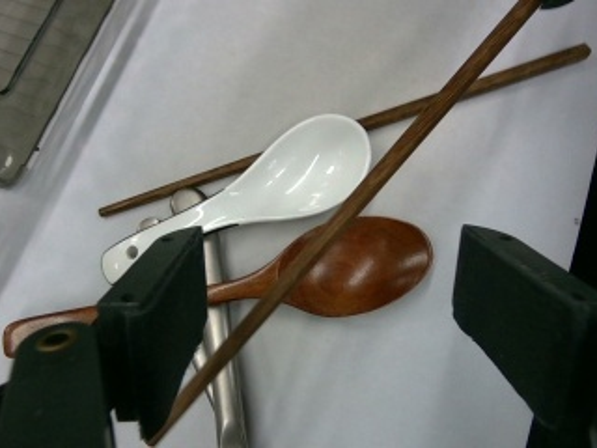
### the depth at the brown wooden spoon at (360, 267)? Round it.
about 17 cm

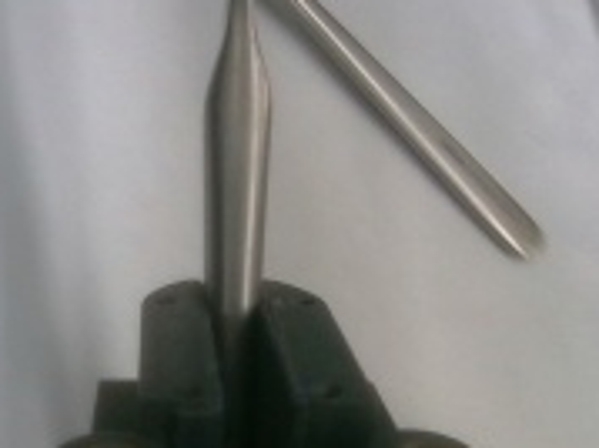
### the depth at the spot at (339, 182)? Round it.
about 18 cm

